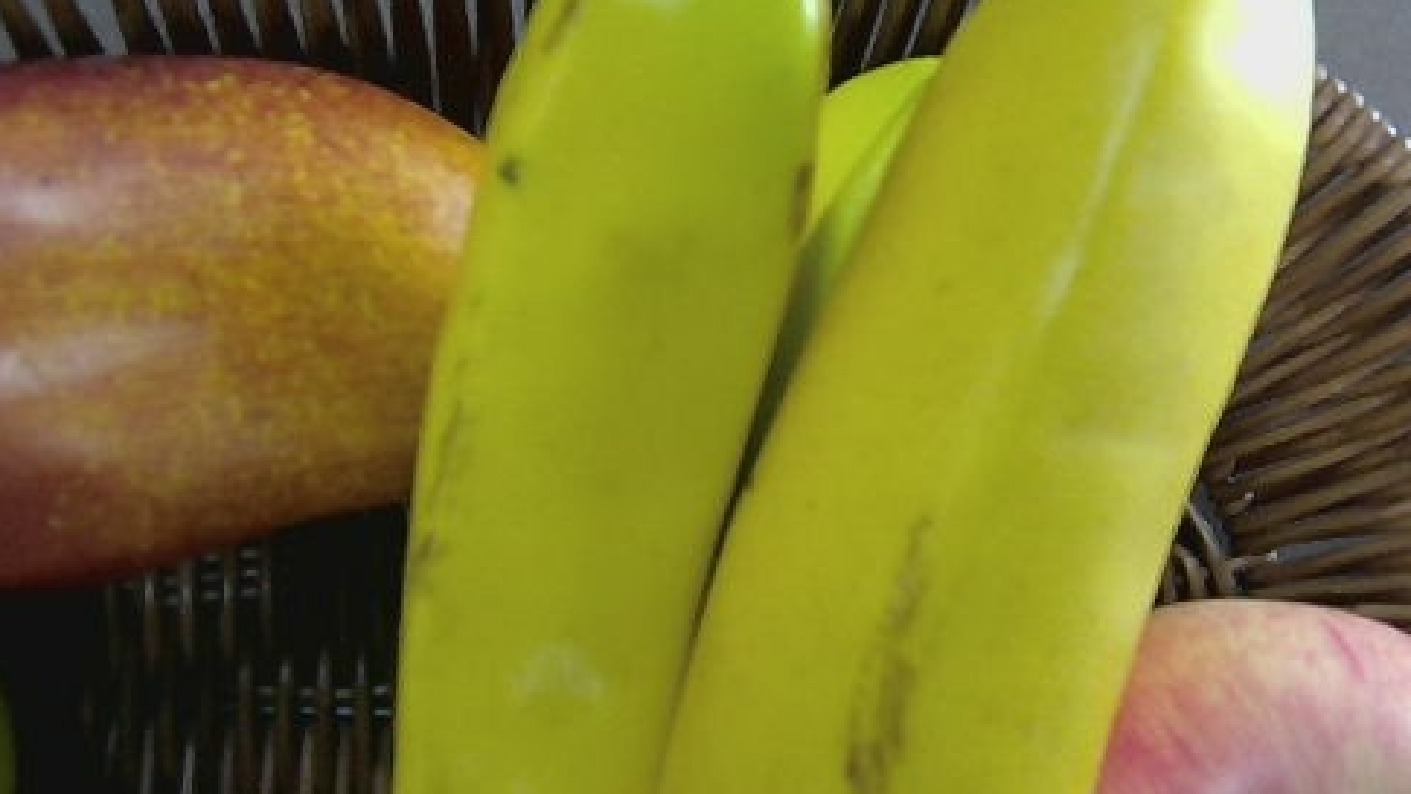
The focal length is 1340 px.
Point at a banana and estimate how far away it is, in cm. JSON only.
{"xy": [952, 524], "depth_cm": 12.0}
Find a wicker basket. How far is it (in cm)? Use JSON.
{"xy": [1406, 472], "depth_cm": 20.7}
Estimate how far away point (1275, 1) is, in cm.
13.3
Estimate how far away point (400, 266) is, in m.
0.160
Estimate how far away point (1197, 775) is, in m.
0.146
